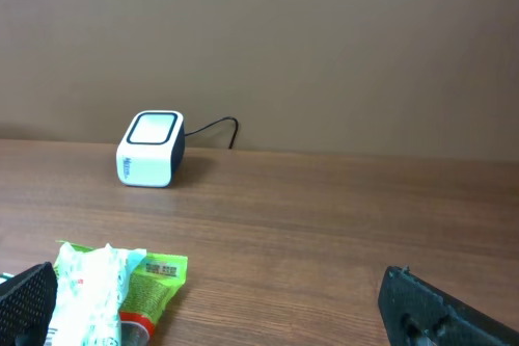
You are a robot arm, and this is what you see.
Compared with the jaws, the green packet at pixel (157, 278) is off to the left.
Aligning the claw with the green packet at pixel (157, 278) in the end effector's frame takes 5.9 cm left and 16.7 cm down.
